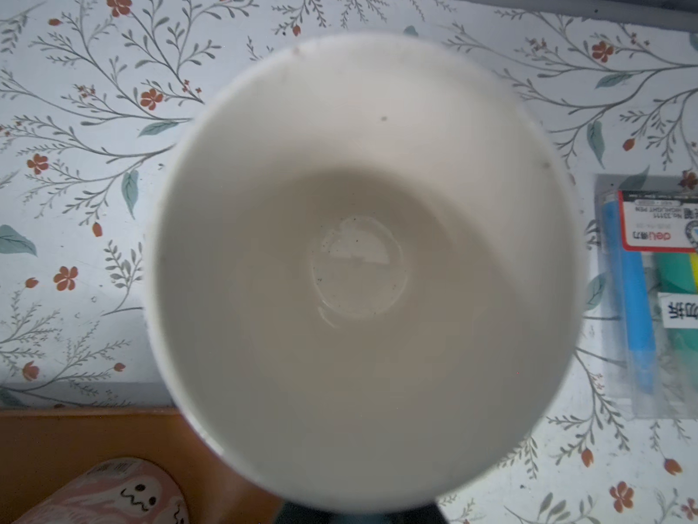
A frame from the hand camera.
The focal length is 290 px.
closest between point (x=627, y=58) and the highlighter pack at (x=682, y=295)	The highlighter pack at (x=682, y=295).
